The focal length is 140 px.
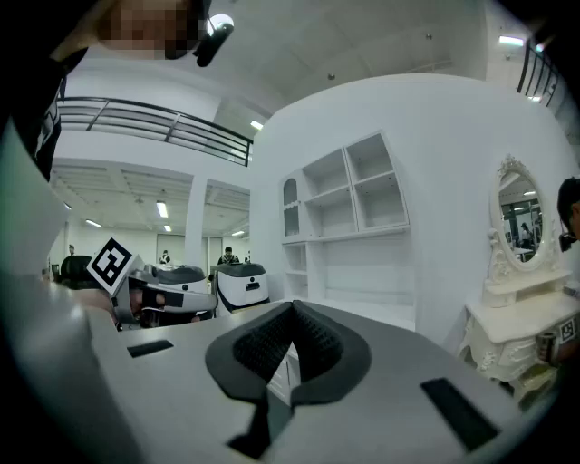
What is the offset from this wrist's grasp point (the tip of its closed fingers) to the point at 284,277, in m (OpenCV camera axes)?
(-0.094, 0.359, 1.166)

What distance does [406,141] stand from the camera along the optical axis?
0.79m

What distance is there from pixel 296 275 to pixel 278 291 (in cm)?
50.0

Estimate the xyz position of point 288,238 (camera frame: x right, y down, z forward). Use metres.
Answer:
(-0.056, 0.040, 1.244)

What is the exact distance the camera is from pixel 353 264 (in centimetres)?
107.8

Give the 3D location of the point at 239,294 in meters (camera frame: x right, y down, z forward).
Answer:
(-0.569, 0.626, 1.300)

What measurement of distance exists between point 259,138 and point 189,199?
191.2 cm

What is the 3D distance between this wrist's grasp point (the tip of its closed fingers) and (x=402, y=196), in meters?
0.89

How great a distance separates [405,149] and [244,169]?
100.86 inches

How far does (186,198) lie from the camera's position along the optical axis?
271.5 cm

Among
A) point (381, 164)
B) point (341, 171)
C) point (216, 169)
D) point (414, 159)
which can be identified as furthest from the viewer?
point (216, 169)

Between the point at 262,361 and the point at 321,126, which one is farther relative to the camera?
the point at 321,126

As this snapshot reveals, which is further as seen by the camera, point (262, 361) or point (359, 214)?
point (359, 214)

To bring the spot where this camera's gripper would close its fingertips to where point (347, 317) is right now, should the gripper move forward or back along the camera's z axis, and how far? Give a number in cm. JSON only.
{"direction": "back", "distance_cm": 2.4}

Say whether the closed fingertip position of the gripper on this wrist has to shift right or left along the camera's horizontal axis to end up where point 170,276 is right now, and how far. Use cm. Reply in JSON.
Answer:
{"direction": "left", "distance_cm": 99.0}

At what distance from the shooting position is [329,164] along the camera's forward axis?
3.800 ft

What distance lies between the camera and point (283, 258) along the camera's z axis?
130.5 cm

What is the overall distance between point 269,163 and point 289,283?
6.127 feet

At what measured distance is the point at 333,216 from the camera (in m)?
1.24

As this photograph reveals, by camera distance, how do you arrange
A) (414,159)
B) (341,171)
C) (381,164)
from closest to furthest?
(414,159), (381,164), (341,171)

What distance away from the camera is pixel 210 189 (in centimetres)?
259.1

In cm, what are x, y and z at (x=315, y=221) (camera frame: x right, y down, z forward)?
(19.4, -11.9, 125.1)

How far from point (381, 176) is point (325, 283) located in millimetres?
983

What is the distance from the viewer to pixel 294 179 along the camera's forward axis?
1.27 metres

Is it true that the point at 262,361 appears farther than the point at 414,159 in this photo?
No

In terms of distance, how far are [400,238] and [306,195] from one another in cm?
84.8

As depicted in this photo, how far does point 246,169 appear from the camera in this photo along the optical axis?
8.158ft
